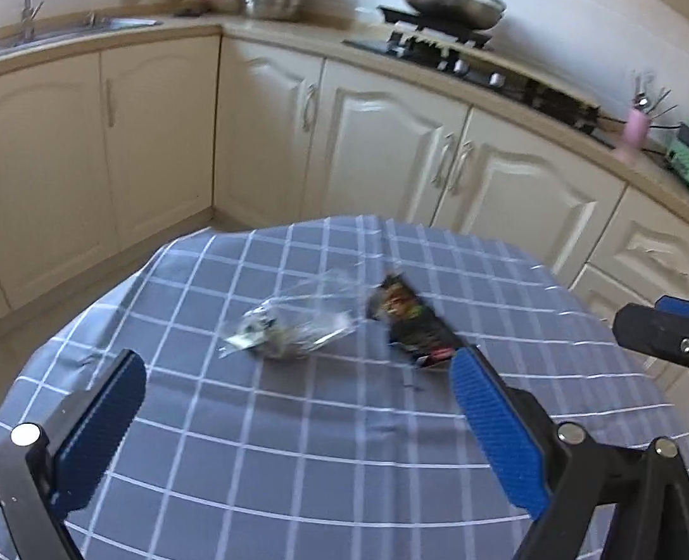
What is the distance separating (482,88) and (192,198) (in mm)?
1035

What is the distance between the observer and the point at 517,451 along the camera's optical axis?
0.257 ft

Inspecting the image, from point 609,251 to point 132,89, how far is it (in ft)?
4.254

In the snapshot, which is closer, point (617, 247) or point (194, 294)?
point (194, 294)

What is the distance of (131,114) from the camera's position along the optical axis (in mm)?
902

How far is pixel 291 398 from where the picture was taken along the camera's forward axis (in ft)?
0.765

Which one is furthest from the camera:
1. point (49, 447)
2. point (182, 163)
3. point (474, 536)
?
point (182, 163)

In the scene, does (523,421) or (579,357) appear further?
(579,357)

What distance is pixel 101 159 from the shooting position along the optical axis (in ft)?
2.925

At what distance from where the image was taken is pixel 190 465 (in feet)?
0.605

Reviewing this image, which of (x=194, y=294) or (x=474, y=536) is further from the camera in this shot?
(x=194, y=294)

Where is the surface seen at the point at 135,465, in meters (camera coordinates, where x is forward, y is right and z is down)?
(0.174, -0.109, 0.105)

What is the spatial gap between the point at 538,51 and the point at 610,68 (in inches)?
10.67

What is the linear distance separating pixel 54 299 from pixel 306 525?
117.8 centimetres

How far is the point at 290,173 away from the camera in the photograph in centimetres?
117.1

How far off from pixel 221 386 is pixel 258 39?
1.078m

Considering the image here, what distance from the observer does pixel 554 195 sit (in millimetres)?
786

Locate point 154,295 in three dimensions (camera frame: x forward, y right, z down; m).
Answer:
(0.266, -0.140, 0.014)

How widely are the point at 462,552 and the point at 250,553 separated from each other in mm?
115

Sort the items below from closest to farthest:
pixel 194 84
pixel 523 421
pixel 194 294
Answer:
pixel 523 421 < pixel 194 294 < pixel 194 84

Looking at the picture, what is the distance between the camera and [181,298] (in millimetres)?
271

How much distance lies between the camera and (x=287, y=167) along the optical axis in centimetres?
116.5

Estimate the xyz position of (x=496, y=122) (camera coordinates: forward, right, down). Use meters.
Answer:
(0.778, 0.350, -0.341)
